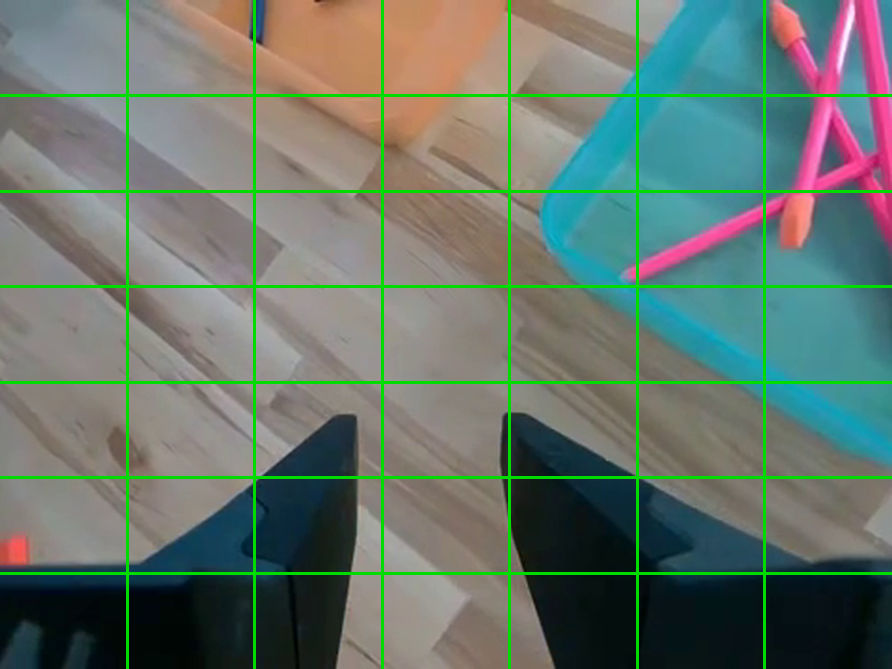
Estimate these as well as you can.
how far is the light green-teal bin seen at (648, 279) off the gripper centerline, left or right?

right 12.2 centimeters

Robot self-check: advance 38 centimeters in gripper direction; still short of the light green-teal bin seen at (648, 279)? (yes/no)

no

